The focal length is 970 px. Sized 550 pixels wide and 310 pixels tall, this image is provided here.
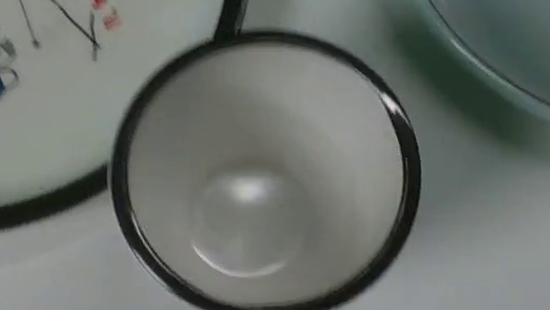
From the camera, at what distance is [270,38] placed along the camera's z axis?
246 mm

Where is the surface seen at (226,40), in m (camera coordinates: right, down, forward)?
(-0.012, -0.029, 0.246)

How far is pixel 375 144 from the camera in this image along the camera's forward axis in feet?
0.822

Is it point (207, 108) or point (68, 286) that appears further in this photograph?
point (68, 286)

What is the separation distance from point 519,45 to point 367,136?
8.7 centimetres

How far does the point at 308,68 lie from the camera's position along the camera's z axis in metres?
0.252

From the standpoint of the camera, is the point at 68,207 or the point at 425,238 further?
the point at 425,238

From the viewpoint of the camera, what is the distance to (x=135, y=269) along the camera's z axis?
0.993 ft

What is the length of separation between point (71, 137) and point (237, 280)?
0.070m

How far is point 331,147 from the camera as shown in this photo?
0.887 ft

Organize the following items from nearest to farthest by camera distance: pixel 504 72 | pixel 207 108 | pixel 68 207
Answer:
pixel 207 108, pixel 68 207, pixel 504 72

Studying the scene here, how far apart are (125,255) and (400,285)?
87 millimetres

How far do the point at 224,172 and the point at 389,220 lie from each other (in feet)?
0.258

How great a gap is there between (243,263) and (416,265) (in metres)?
0.055

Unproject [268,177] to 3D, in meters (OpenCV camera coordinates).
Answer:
(-0.002, 0.007, 0.305)

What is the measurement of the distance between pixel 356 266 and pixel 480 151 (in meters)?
0.102

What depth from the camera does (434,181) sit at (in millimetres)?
318

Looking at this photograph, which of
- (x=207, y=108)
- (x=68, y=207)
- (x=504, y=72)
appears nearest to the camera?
(x=207, y=108)

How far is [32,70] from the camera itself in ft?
1.023

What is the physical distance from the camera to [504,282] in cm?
31.1

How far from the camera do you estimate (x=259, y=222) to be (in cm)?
30.3

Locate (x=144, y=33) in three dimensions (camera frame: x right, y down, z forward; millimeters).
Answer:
(-43, -40, 318)
